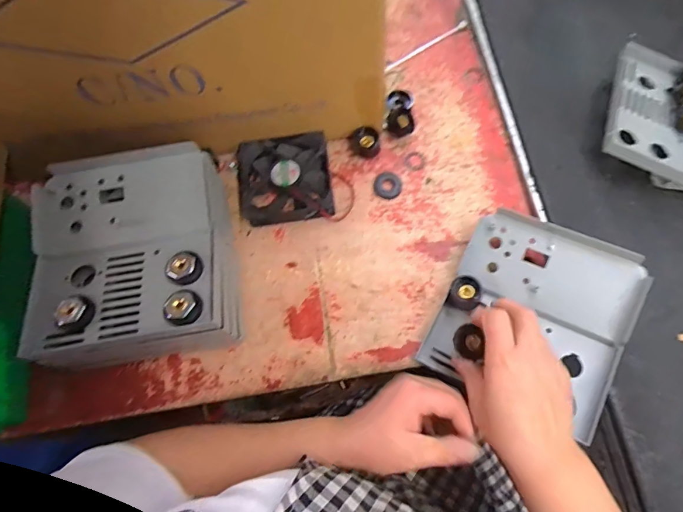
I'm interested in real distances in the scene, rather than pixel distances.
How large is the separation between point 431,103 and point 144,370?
1.395 ft

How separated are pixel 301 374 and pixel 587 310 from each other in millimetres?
275

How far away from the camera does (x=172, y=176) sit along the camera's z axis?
16.40 inches

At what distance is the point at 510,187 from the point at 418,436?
0.28 m

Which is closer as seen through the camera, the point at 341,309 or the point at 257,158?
the point at 341,309

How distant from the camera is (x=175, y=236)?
412 millimetres

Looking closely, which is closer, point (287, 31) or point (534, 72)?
point (287, 31)

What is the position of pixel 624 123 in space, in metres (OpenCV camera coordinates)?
(0.294, -0.138, 0.438)

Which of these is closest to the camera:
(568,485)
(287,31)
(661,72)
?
(568,485)

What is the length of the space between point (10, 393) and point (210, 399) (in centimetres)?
18.9

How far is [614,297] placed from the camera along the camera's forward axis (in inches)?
15.08

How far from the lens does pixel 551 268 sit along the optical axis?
40.7 cm

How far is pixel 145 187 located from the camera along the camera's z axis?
0.43 m

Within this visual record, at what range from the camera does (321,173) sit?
0.48 m

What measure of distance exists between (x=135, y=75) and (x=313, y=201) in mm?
190

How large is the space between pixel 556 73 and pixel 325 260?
354 mm

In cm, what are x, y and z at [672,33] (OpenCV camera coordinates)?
(41.3, -27.9, 52.2)

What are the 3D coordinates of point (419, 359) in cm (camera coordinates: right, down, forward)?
(7.5, 9.8, 41.4)

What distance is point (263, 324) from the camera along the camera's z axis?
452mm

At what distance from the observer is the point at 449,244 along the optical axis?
0.45m

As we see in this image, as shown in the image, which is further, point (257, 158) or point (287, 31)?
point (257, 158)

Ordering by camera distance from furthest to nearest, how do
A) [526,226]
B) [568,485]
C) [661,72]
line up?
[661,72], [526,226], [568,485]

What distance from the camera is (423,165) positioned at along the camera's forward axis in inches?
19.18
